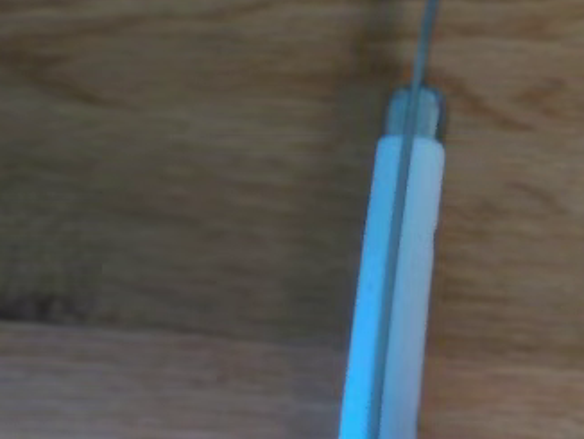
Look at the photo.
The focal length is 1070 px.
### In this picture, how far from the camera is the spot at pixel column 230, row 346? Measure in centimeters. No need to be exact. Return JSON.
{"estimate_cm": 22}

### what is distance of the spot at pixel column 396, row 56 to the camera
Measure in centimeters. No need to be exact. Return JSON.
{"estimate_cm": 25}

### how far away is the spot at pixel column 355, row 178 from the camera in this shot
Measure in centimeters. No need to be exact. Return JSON.
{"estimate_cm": 23}

### Please report the distance between the lens and the spot at pixel column 341, row 280. Measure in centimeters. No need to be exact. Return JSON.
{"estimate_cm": 22}

